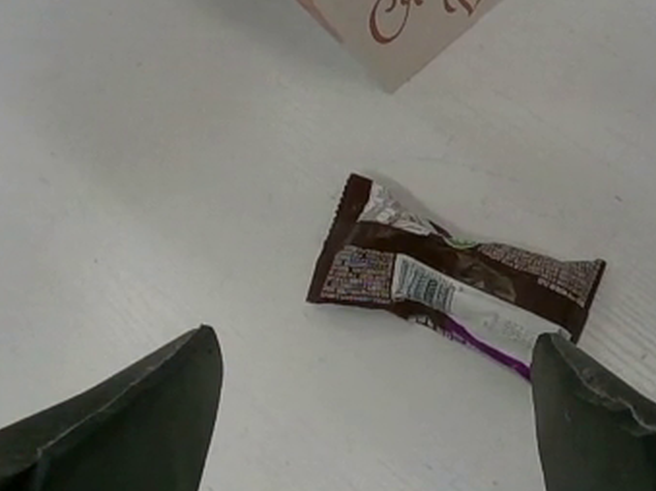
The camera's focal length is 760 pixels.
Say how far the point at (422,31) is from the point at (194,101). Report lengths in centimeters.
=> About 13.2 centimetres.
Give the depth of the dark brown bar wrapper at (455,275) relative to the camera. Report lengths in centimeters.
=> About 30.8 centimetres.
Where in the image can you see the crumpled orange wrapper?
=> I can't find the crumpled orange wrapper in this picture.
